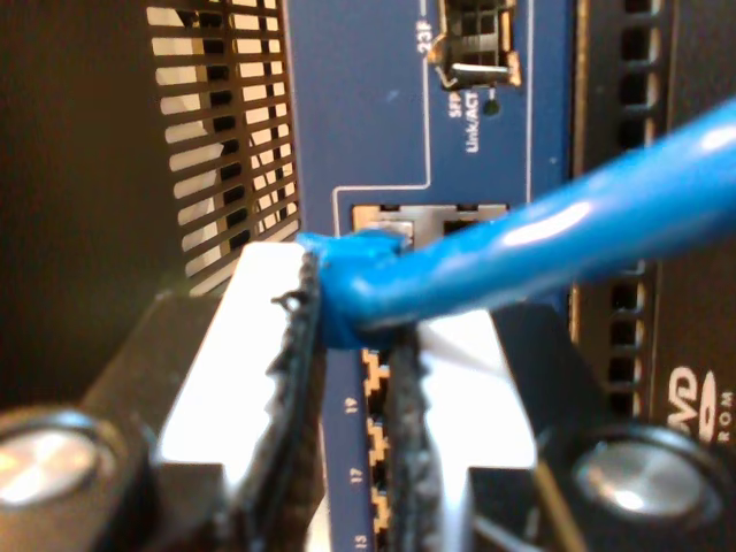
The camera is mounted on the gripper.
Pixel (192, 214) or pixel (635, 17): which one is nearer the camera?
pixel (635, 17)
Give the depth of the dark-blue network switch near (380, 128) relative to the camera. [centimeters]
10.8 cm
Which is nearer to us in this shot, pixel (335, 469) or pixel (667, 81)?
pixel (667, 81)
